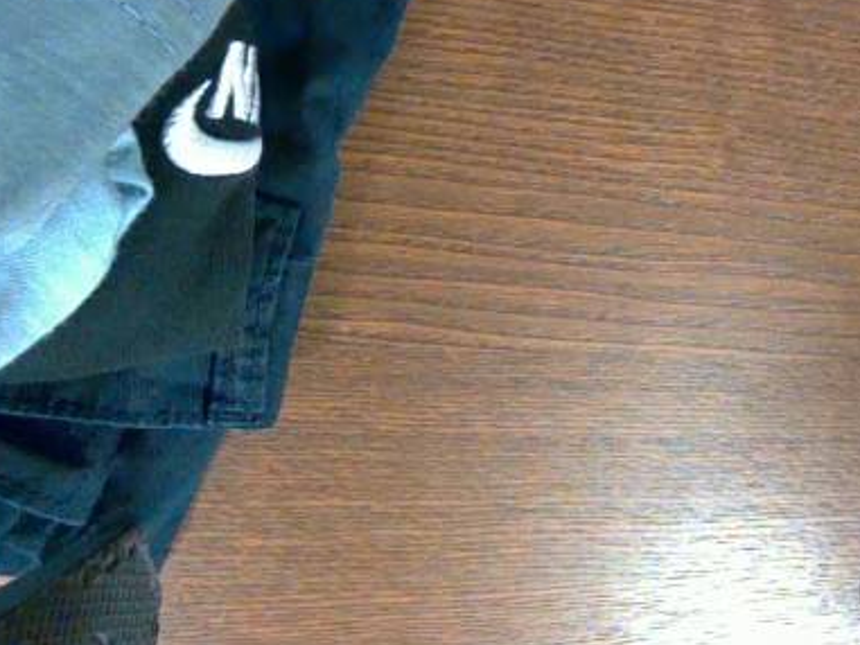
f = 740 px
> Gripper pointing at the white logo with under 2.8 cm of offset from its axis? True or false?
false
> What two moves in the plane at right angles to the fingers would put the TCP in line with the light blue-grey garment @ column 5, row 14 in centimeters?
6.1 cm to the left, 6.5 cm up
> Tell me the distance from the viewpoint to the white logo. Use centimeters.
13.1 cm
